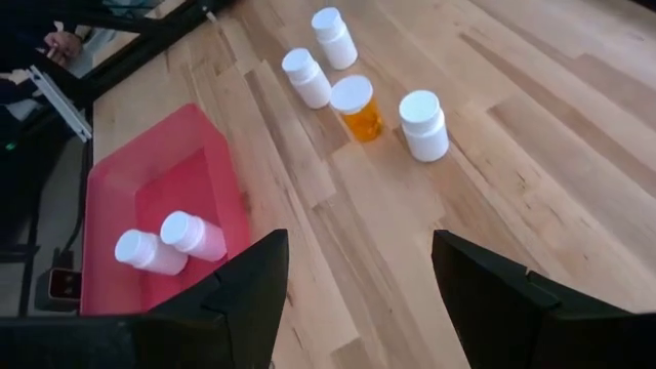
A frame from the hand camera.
How far left/right, up/down and in/out from the fingertips is the white-capped white bottle near <309, 80>? I need it in mm. Don't use digits.
left: forty-one millimetres, then up: thirty-three millimetres, then forward: three hundred seventeen millimetres

